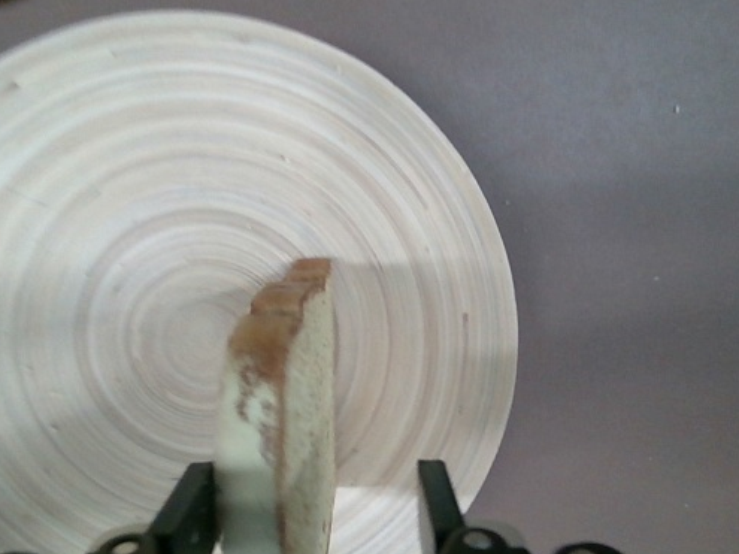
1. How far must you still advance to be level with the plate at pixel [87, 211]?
about 11.8 centimetres
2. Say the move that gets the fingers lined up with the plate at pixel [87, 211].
left: 11.4 centimetres; up: 7.8 centimetres
